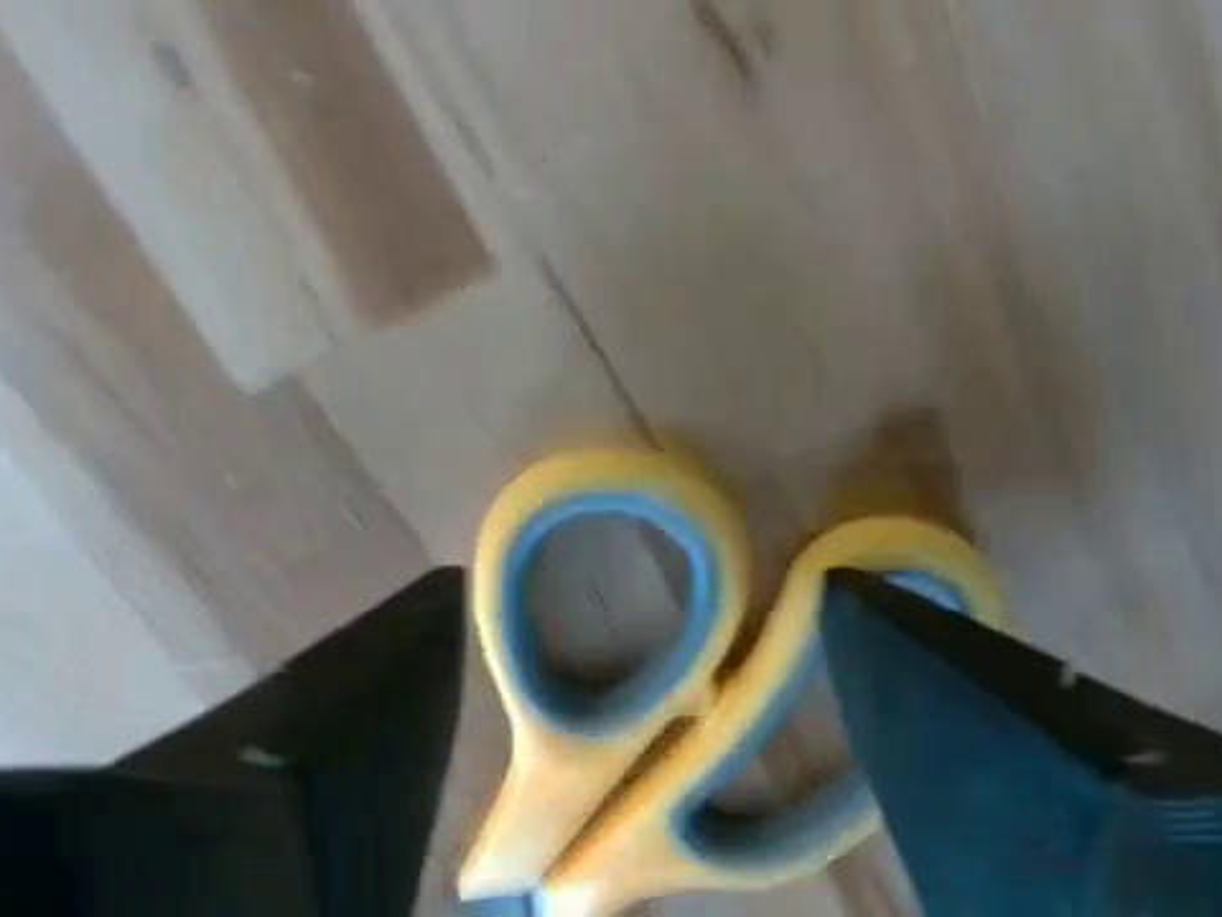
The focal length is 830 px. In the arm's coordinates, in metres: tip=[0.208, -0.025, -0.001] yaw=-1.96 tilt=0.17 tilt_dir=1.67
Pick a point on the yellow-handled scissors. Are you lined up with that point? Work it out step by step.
Yellow-handled scissors: pixel (645, 635)
Spot straight below the gripper: (670, 565)
Error right in the image ≈ -0.004 m
Error up in the image ≈ -0.012 m
Image right, in the arm's axes = (cos(yaw), sin(yaw)) = (cos(-1.96), sin(-1.96)) = (-0.379, -0.925)
Image up, in the arm's axes = (-sin(yaw), cos(yaw)) = (0.925, -0.379)
Move = error right · image right + error up · image up = -0.004 · (-0.379, -0.925) + (-0.012) · (0.925, -0.379) = (-0.010, 0.008) m
Goal = tip + move = (0.208, -0.025) + (-0.010, 0.008) = (0.198, -0.017) m
Length of the move = √((-0.010)² + 0.008²) = 0.013 m
Lined up (within 0.02 m)? 0.013 < 0.02, so yes
